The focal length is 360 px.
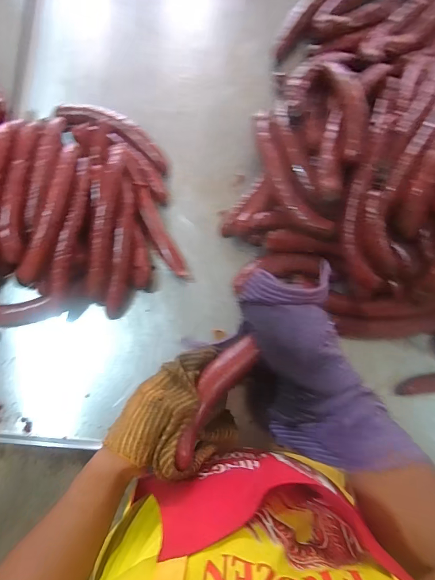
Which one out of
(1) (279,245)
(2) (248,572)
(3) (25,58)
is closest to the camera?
(2) (248,572)

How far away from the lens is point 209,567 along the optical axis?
25.7 centimetres

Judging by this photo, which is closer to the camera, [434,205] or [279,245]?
[434,205]

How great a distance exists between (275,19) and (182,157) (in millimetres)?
438

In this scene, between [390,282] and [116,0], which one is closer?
[390,282]

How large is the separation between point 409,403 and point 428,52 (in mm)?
634

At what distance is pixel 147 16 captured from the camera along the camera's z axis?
3.286ft

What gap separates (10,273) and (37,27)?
0.605 metres

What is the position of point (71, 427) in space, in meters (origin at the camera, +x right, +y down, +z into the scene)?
(-0.290, 0.275, 0.651)

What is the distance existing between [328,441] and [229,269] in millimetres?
382

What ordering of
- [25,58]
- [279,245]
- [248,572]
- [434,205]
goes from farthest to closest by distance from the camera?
1. [25,58]
2. [279,245]
3. [434,205]
4. [248,572]

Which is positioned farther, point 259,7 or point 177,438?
point 259,7

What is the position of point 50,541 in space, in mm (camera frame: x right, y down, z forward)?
(-186, 280, 343)

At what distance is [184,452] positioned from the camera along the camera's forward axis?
0.385m

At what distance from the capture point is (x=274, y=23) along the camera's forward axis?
100.8 cm

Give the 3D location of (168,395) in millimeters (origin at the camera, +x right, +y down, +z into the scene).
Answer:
(-60, 130, 417)

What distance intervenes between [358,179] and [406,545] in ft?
1.746

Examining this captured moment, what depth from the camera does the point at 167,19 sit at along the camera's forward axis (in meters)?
1.013

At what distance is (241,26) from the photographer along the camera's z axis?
3.333ft

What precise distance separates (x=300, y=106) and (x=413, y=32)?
0.280m

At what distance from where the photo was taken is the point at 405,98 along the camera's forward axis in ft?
2.335

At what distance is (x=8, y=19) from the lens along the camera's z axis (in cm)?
94.9

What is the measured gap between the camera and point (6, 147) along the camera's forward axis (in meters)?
0.635
